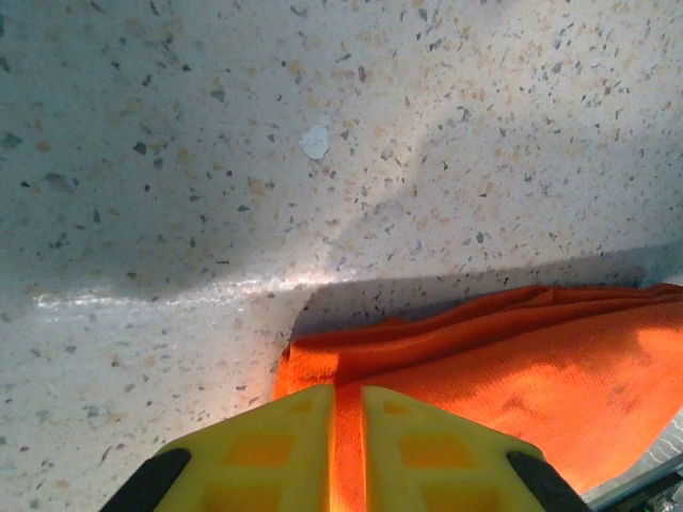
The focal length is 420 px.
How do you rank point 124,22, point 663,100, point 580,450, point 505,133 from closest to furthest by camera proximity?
point 124,22 < point 505,133 < point 663,100 < point 580,450

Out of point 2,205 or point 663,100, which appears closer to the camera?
point 2,205

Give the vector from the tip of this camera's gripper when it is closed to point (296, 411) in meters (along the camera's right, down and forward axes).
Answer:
(-0.010, -0.005, -0.016)

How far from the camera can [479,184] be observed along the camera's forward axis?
13.4 centimetres

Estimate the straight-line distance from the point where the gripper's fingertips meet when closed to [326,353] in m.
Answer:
0.028

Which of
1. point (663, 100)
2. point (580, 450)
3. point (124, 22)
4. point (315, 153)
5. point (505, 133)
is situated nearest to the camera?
point (124, 22)

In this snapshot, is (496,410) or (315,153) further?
(496,410)

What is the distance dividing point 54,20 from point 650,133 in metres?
0.197

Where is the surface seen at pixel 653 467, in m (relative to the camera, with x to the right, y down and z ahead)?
(0.312, 0.212, 0.411)

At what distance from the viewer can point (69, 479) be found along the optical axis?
0.374ft

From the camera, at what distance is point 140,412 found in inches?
4.51

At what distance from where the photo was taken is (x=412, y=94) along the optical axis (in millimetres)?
109

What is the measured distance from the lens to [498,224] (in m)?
0.147

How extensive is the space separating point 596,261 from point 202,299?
17.3cm

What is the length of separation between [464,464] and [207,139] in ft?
0.264

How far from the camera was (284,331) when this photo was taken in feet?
0.409

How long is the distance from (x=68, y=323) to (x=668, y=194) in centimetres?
24.1

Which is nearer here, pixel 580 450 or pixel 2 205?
pixel 2 205

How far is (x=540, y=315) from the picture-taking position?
160 mm

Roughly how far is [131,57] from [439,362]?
0.118m

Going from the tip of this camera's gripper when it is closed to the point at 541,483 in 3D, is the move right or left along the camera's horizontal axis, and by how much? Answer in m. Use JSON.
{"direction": "right", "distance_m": 0.025}

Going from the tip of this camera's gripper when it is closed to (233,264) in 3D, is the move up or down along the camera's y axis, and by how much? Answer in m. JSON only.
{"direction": "up", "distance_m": 0.032}

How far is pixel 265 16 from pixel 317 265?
6.3cm

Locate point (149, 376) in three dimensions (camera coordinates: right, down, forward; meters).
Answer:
(-0.051, 0.032, 0.111)

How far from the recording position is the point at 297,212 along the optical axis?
0.109 metres

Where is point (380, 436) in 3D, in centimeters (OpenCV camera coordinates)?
(0.6, 2.9, 6.7)

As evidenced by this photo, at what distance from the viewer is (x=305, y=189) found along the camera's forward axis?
0.108m
